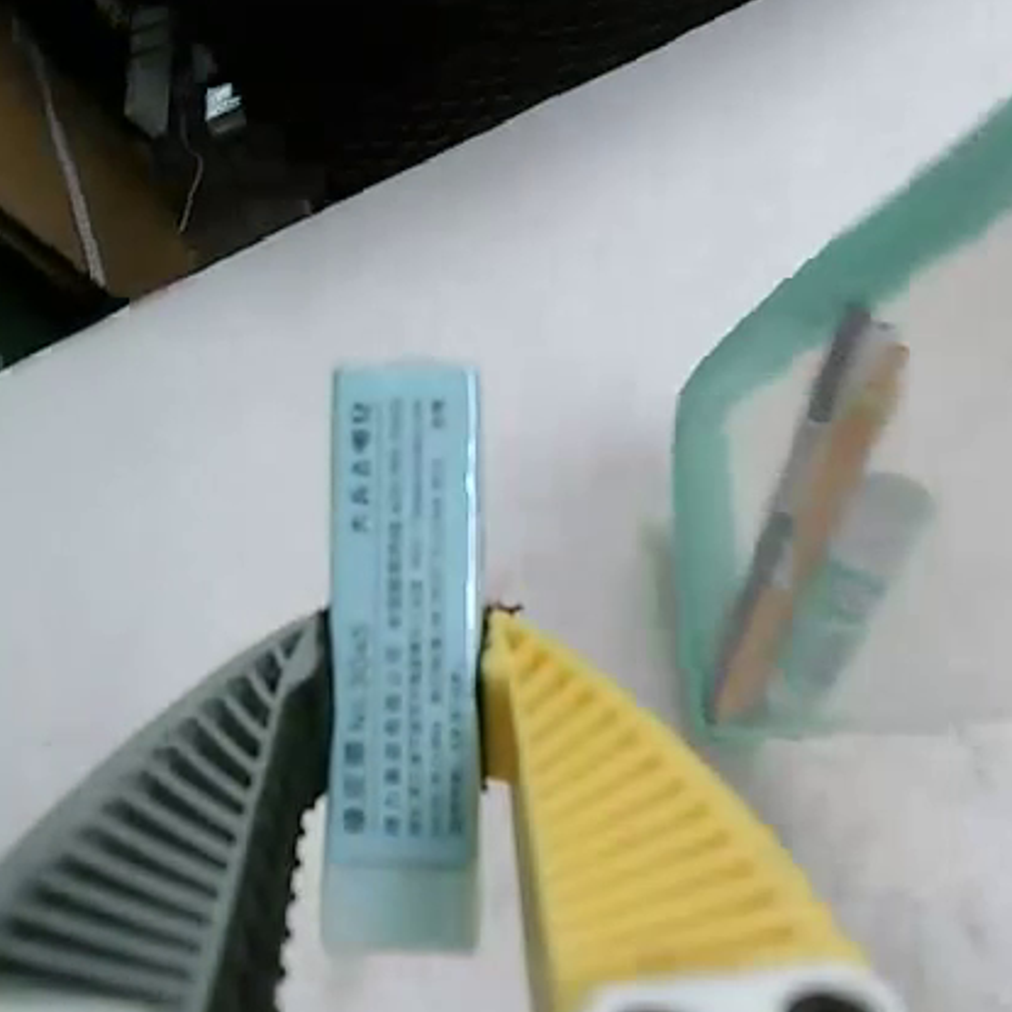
From end to end, how long is the pale blue eraser (centimeters)? A rough figure will do. Return JSON. Answer: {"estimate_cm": 7}
Is the pale blue eraser small enough across to fit a 3 centimeters opening? Return JSON. Answer: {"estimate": true}
